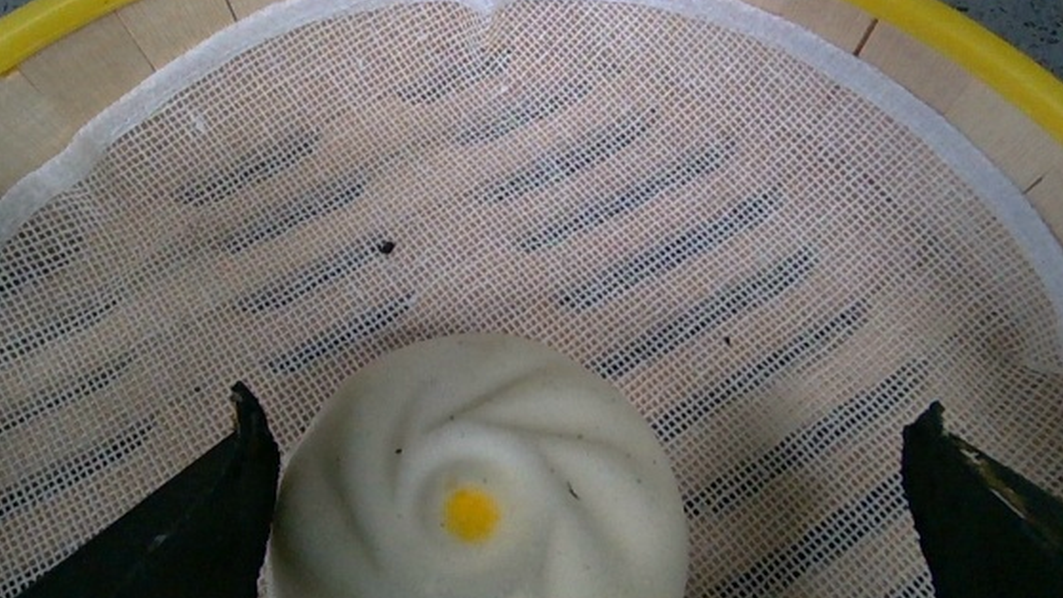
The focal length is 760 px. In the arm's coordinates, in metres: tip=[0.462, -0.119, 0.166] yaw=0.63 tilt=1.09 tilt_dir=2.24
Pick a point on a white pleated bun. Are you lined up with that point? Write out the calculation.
White pleated bun: at (475, 528)
Going straight down, the gripper lands at: (582, 447)
Error right in the picture ≈ -0.012 m
Error up in the picture ≈ -0.013 m
Picture right, in the arm's axes = (cos(yaw), sin(yaw)) = (cos(0.63), sin(0.63)) = (0.808, 0.589)
Picture up, in the arm's axes = (-sin(yaw), cos(yaw)) = (-0.589, 0.808)
Move = error right × picture right + error up × picture up = -0.012 × (0.808, 0.589) + (-0.013) × (-0.589, 0.808) = (-0.002, -0.018) m
Goal = tip + move = (0.462, -0.119) + (-0.002, -0.018) = (0.460, -0.137) m
Length of the move = √((-0.002)² + (-0.018)²) = 0.018 m
Lined up (within 0.02 m)? 0.018 < 0.02, so yes
